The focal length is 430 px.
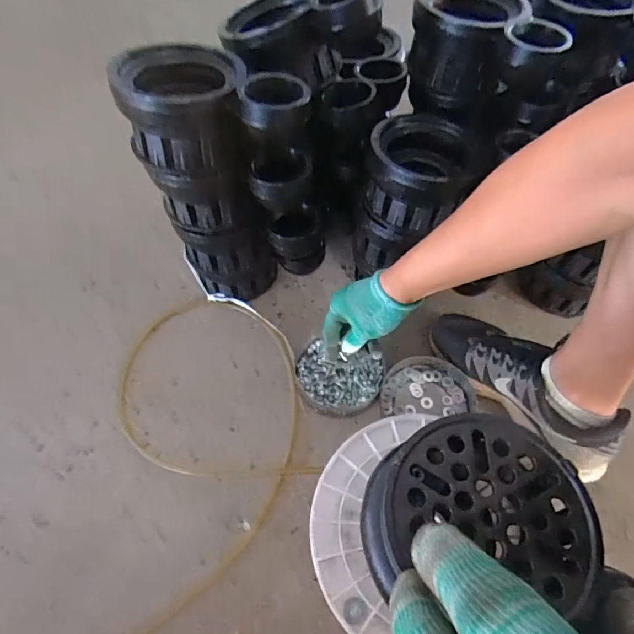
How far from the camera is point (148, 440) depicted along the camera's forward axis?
0.608m

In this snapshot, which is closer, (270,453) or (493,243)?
(493,243)

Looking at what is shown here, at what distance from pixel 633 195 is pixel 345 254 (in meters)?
0.494

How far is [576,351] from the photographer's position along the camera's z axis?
0.500m

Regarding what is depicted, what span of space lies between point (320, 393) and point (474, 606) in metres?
0.524

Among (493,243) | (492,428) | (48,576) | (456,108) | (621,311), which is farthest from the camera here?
(456,108)

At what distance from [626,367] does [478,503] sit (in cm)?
30.8

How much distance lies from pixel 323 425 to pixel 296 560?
174mm

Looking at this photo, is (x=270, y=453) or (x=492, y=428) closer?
(x=492, y=428)

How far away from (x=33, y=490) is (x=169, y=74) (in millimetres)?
560

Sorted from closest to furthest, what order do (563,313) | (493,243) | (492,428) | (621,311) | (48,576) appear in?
(492,428), (493,243), (621,311), (48,576), (563,313)

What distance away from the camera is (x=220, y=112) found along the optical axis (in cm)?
45.6

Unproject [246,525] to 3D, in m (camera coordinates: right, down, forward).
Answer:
(-0.090, 0.267, 0.556)

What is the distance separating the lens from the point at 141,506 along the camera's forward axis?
1.846 feet

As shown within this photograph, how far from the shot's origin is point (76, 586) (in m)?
0.518

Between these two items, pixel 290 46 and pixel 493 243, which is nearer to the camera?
pixel 493 243

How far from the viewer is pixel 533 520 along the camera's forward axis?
0.284 meters

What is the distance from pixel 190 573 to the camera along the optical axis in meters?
0.522

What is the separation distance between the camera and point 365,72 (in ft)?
2.031

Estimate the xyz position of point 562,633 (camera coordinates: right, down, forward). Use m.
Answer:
(0.061, 0.079, 0.109)

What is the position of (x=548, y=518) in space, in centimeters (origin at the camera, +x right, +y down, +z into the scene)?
(15.1, 13.2, 28.4)

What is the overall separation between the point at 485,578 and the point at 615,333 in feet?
1.449

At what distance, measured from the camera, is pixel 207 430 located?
2.037ft
